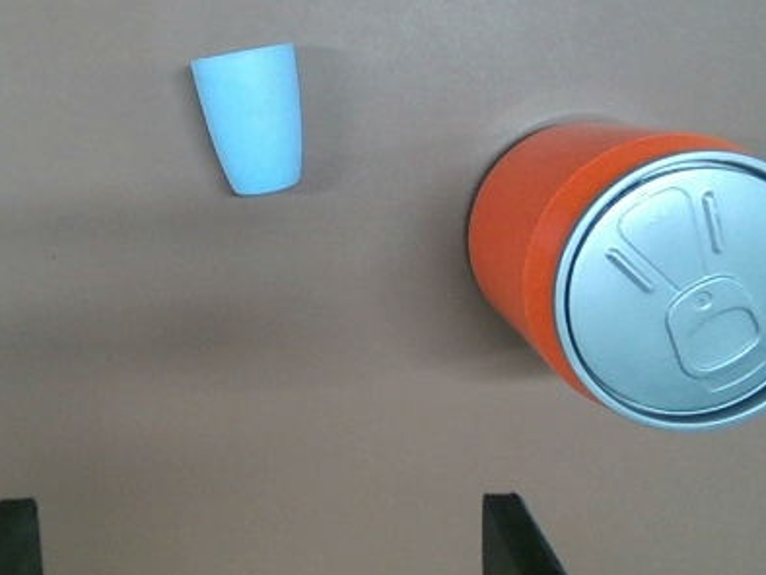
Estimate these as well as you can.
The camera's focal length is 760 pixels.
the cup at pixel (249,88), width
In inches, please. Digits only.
2.8
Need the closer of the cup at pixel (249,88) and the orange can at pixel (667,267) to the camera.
orange can
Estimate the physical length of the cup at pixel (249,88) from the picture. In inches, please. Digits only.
4.3
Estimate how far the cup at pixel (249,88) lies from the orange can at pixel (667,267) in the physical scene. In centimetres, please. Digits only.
29.4
